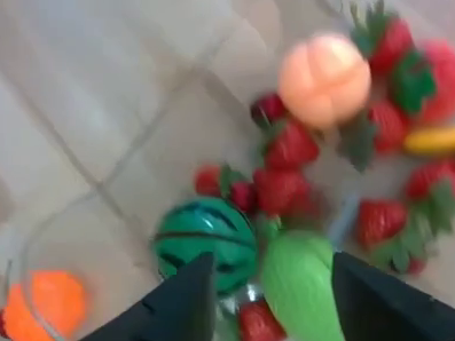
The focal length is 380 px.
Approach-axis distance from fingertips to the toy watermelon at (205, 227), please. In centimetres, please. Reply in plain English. To be level with the toy watermelon at (205, 227), the gripper must still advance 8.6 cm.
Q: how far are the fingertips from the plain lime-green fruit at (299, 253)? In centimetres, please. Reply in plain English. The distance from the fingertips to the plain lime-green fruit is 10.0 cm.
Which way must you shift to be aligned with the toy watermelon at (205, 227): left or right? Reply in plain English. The lateral correction needed for the toy watermelon at (205, 227) is to the left.
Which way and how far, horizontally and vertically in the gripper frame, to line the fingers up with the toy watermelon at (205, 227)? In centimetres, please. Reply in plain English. In the gripper's own frame, pointing the fingers straight at the toy watermelon at (205, 227) calls for a shift of 3.3 cm to the left and 2.5 cm down.
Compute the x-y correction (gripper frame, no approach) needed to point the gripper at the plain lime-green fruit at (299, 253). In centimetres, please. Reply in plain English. To line the gripper up with the plain lime-green fruit at (299, 253) in its own frame, it should move 1.8 cm to the right and 4.3 cm down.
